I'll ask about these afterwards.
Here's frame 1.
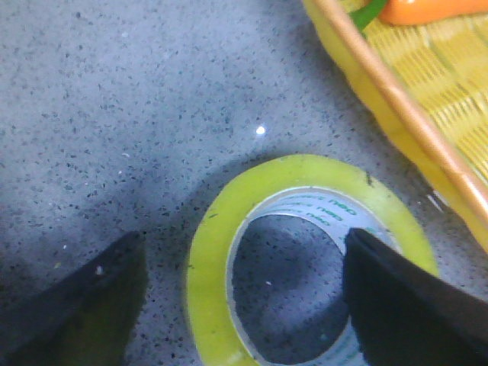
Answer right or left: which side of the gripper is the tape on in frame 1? right
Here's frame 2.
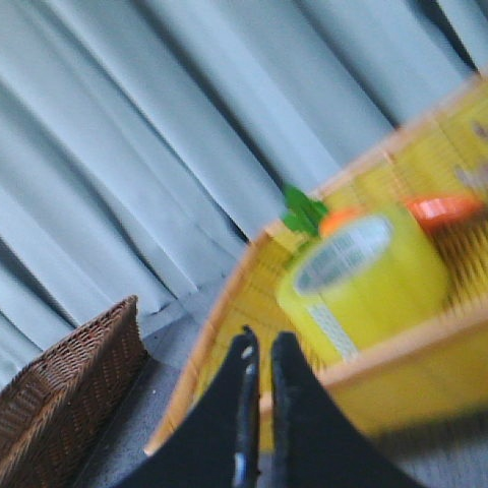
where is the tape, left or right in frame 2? right
